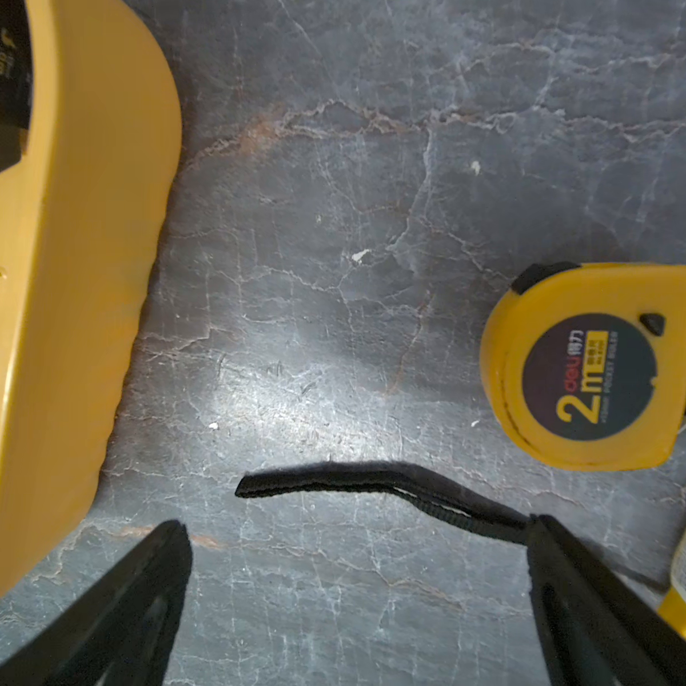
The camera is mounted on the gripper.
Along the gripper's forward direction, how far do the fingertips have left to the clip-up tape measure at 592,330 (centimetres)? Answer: 3.4 centimetres or so.
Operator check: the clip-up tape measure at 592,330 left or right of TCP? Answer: It's right for the clip-up tape measure at 592,330.
